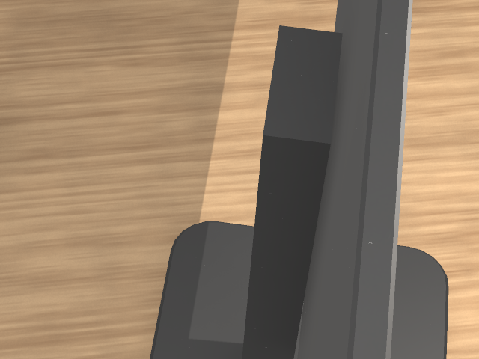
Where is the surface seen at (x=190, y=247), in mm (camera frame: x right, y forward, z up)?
(-30, 721, -41)

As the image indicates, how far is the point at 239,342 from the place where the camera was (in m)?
0.685

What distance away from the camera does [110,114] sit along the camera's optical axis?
79.1cm

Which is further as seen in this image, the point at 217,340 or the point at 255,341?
the point at 217,340

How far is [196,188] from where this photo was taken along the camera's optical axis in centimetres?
75.9

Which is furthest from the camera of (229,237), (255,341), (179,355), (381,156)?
(229,237)

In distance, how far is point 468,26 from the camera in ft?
2.791

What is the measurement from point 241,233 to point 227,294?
44 millimetres

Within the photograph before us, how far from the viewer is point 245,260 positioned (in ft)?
2.354

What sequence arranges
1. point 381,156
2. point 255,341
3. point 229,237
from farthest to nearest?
point 229,237
point 255,341
point 381,156

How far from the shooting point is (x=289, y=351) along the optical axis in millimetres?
568

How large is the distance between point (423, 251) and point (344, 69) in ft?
1.041

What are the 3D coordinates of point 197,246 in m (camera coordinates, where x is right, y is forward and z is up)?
(-0.025, 0.722, -0.041)

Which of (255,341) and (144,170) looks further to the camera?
(144,170)

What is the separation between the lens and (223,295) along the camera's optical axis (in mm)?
703

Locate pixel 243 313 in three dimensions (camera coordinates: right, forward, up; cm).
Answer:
(0.2, 69.6, -7.9)

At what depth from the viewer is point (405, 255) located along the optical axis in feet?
2.377

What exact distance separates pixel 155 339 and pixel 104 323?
3.6 cm

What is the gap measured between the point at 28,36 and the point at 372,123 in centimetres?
61.1

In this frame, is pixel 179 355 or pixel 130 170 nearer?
pixel 179 355

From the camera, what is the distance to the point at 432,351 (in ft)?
2.255

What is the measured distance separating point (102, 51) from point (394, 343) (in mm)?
294

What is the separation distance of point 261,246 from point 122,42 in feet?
1.206
